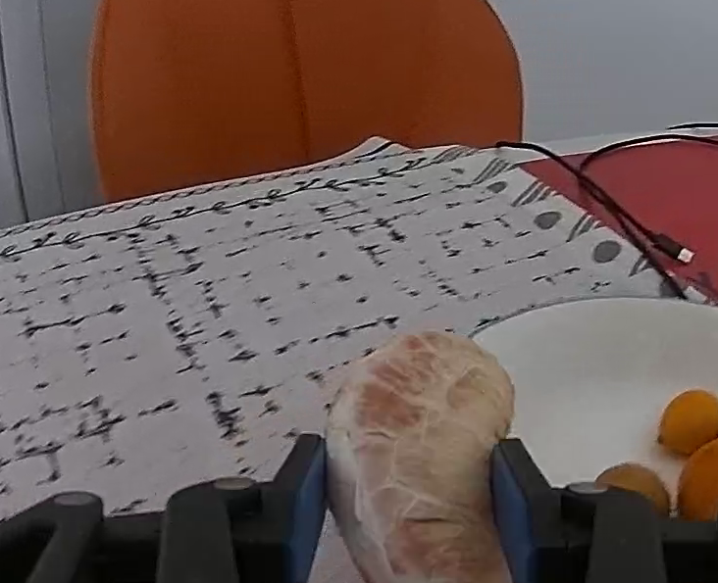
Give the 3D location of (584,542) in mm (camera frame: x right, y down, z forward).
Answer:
(32, 36, 96)

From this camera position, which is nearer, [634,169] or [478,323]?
[478,323]

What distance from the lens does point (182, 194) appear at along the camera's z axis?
0.46 m

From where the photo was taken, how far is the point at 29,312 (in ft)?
1.08

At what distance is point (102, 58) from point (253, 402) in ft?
1.34

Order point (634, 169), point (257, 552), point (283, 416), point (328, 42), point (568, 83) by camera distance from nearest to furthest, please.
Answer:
point (257, 552), point (283, 416), point (634, 169), point (328, 42), point (568, 83)

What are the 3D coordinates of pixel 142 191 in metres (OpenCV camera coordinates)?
(-0.183, -0.083, 0.595)

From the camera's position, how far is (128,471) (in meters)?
0.25

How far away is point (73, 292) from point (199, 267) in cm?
6.6

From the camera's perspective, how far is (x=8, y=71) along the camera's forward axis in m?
1.40

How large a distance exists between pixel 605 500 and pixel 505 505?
0.03 metres

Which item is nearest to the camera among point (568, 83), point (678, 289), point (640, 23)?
point (678, 289)

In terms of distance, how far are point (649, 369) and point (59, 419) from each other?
235 millimetres

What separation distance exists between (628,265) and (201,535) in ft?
1.08

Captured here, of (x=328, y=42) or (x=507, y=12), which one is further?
(x=507, y=12)

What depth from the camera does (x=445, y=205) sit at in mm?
427

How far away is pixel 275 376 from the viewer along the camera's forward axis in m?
0.30

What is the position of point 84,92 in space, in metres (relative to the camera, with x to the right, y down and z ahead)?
(-0.616, -0.438, 1.506)

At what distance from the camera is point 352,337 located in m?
0.32

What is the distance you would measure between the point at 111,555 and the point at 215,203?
36.0cm

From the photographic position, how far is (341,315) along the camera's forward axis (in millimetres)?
337

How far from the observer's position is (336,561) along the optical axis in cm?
22.2

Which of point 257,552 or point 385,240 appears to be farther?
point 385,240
